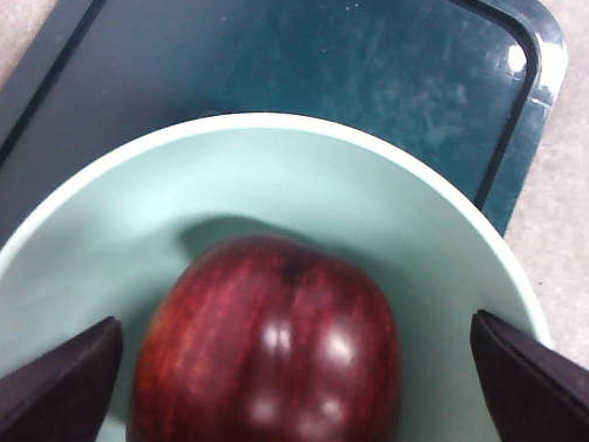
Relative to the camera, is the plum at (268, 365) farther off than the point at (500, 138)? Return a boolean. Write can't see it for anything that's not in the picture.
false
Point to the tray, then give the depth in millimetres. Write can't see it for anything that's not in the picture.
(325, 25), 184 mm
What's the camera depth reading for the pale green bowl at (268, 129)? Write can't see it for anything that's not in the picture.
121 mm
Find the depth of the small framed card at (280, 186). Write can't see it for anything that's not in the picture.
can't see it
How far is the point at (170, 376) from the point at (21, 197)?
89 mm
How far from the point at (219, 45) is the point at (363, 243)?
86 mm
